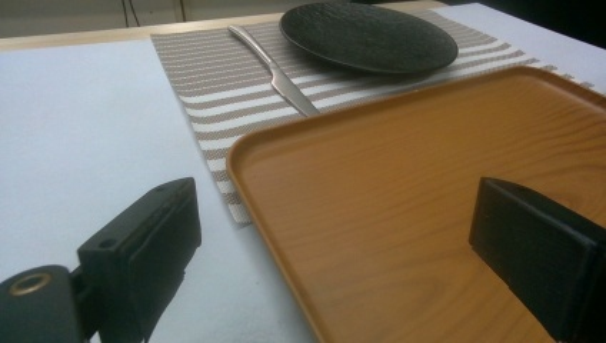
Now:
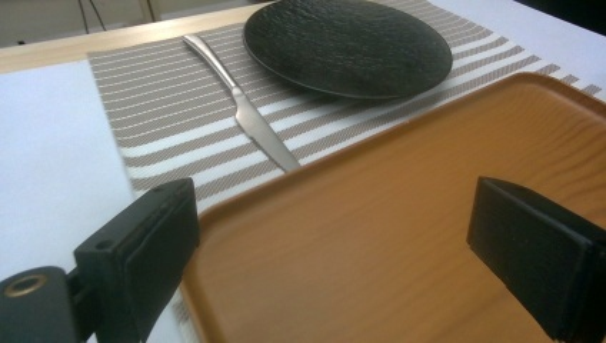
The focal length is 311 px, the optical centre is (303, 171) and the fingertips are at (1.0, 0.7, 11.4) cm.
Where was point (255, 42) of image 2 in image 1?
[289, 30]
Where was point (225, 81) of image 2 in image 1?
[263, 58]
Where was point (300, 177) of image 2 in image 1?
[323, 122]
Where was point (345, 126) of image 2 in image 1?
[363, 95]
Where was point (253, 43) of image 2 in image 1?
[288, 31]
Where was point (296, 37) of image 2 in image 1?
[323, 32]
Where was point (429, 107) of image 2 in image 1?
[436, 85]
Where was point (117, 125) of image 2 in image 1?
[177, 82]
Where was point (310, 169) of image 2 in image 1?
[331, 116]
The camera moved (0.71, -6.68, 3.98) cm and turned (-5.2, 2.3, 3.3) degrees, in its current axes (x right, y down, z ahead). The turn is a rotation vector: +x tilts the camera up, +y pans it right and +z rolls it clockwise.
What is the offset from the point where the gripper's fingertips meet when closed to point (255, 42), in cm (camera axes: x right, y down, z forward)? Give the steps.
Same point in image 1: (289, 30)
Lens distortion: small
With the camera's turn undone = (289, 30) rotated by (5.2, -2.3, -3.3) degrees = (266, -5)
Shift in y = -5 - 42 = -47 px
Pixels from centre = -5 - 171 = -176 px
Depth = (focal length * move down - pixels from centre * move ahead) / shift = (311 * (-6.68) - (-176) * 3.98) / (-47) = (-2077.48 - (-700.48)) / (-47) = -1377 / (-47) = 29.3 cm
Right of the camera = (x - centre x) * depth / focal length = (255 - 303) * 29.3 / 311 = -4.5 cm
Down from the camera = (y - centre y) * depth / focal length = (42 - 171) * 29.3 / 311 = -12.2 cm
Offset = (right, down, depth) - fingertips = (-4.5, -12.2, 29.3) - (1.0, 0.7, 11.4) = (-5.5, -12.9, 17.9) cm
Would the fingertips close on that exact spot? no
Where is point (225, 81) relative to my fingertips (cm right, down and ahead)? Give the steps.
Same point in image 1: (263, 58)
Lens distortion: small
With the camera's turn undone = (263, 58) rotated by (5.2, -2.3, -3.3) degrees = (241, 27)
Shift in y = 27 - 81 = -54 px
Pixels from centre = 27 - 171 = -144 px
Depth = (focal length * move down - pixels from centre * move ahead) / shift = (311 * (-6.68) - (-144) * 3.98) / (-54) = (-2077.48 - (-573.12)) / (-54) = -1504.36 / (-54) = 27.9 cm
Right of the camera = (x - centre x) * depth / focal length = (225 - 303) * 27.9 / 311 = -7.0 cm
Down from the camera = (y - centre y) * depth / focal length = (81 - 171) * 27.9 / 311 = -8.1 cm
Offset = (right, down, depth) - fingertips = (-7.0, -8.1, 27.9) - (1.0, 0.7, 11.4) = (-8.0, -8.8, 16.5) cm
Would the fingertips close on that exact spot? no
